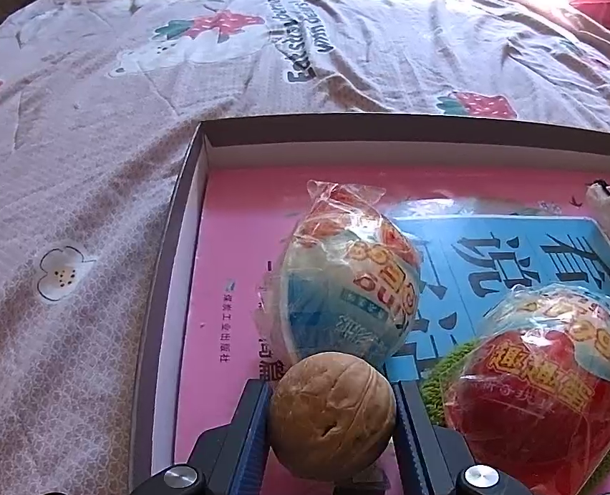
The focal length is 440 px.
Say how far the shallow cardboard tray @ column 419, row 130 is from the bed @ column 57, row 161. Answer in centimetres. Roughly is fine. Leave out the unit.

23

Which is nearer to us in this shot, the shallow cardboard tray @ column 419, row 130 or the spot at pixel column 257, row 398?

spot at pixel column 257, row 398

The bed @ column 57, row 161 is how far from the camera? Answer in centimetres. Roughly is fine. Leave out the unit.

25

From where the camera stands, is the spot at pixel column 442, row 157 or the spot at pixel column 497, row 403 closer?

spot at pixel column 497, row 403

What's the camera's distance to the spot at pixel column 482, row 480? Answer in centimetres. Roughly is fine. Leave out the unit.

7

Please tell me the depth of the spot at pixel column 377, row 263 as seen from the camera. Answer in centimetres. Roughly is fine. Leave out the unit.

13

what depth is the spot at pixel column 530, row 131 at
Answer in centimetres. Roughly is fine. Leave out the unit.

25

